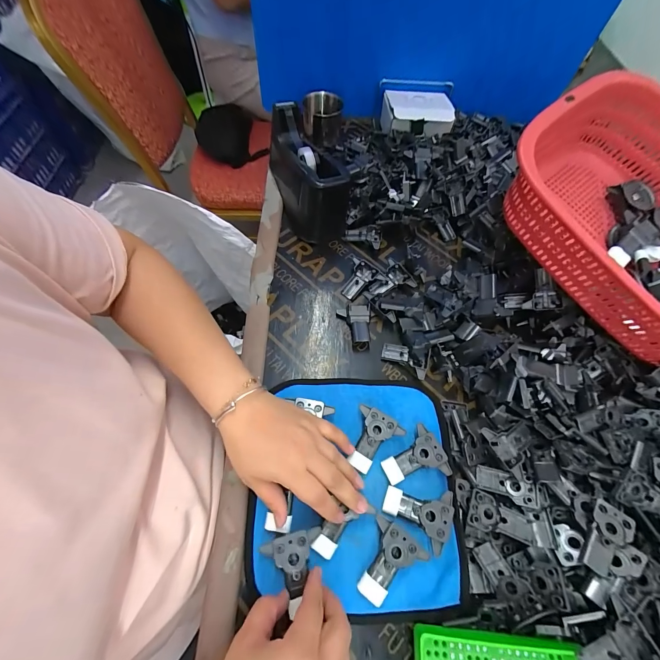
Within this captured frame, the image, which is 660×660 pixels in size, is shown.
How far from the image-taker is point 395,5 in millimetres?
379

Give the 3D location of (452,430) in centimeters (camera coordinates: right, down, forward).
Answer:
(14.2, 11.7, 37.2)

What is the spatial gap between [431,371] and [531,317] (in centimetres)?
15.9

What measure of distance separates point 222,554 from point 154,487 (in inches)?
3.79

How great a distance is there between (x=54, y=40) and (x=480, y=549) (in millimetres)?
1107

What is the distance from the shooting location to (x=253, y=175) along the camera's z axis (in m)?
1.004

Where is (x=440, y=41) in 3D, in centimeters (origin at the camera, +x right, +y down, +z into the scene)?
(17.4, -45.6, 50.6)

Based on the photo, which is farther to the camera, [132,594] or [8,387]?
[132,594]

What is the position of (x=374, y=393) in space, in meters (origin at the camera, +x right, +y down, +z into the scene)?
(0.054, 0.078, 0.391)

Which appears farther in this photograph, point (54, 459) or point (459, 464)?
point (459, 464)

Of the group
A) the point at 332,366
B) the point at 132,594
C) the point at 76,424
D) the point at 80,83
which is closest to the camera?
the point at 76,424

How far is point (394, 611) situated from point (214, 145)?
1289 millimetres

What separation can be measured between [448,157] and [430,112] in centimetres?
10.2

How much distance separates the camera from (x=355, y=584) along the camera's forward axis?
297 mm

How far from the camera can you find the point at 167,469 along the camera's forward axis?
28.6 cm

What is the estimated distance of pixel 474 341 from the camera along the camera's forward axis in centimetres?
39.0

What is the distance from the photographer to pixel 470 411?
396 mm

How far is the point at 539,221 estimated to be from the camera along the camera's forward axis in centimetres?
35.0

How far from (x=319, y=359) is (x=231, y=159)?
980mm

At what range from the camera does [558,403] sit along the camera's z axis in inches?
13.84

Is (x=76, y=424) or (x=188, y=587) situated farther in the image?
(x=188, y=587)

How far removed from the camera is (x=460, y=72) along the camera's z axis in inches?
23.90

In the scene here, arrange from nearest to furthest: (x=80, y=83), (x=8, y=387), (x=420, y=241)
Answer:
(x=8, y=387)
(x=420, y=241)
(x=80, y=83)
